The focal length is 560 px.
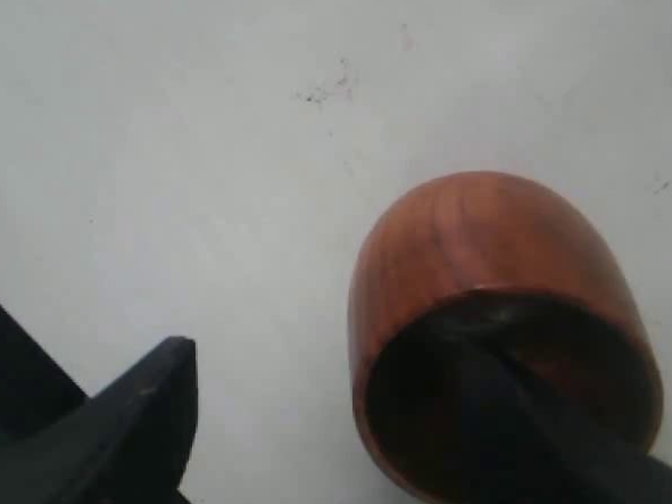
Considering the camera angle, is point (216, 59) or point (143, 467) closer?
point (143, 467)

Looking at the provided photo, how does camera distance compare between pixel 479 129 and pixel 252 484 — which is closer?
pixel 479 129

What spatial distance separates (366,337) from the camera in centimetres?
12.2

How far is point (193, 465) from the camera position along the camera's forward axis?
10.03 inches

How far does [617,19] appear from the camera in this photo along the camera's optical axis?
155mm

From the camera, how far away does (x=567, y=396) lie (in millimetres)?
155

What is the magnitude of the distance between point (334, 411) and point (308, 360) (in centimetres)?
2.6

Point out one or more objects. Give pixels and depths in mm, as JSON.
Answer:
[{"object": "wooden cup", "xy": [482, 240], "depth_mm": 125}]

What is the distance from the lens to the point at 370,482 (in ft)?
0.81

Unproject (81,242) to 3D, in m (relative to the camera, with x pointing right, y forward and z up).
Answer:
(-0.095, 0.210, 0.003)

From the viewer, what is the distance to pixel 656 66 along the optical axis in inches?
6.26

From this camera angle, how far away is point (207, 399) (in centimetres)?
23.7

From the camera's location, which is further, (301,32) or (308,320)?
(308,320)

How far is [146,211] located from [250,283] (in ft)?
0.15

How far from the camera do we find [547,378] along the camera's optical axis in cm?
16.4

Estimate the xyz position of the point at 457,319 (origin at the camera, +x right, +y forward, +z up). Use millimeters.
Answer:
(39, 182, -21)

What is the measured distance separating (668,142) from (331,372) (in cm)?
14.0

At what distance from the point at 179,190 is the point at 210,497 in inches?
5.87
